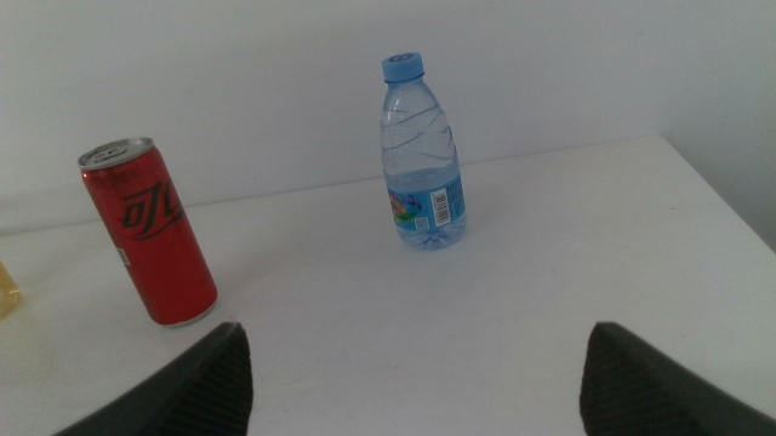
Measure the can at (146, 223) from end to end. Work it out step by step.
Physical span ≈ 15.6 cm
Edges: (110, 141), (190, 321)
Span in the image = √((190 - 110)² + (321 - 141)²) = 197 px
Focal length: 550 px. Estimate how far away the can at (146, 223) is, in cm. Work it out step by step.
Depth = focal length · physical span / span in the image = 550 · 15.6 / 197 = 43.6 cm
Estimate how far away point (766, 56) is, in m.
0.560
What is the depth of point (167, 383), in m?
0.089
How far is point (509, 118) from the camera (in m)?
0.609
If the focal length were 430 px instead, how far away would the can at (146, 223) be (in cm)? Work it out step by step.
Depth = focal length · physical span / span in the image = 430 · 15.6 / 197 = 34.1 cm
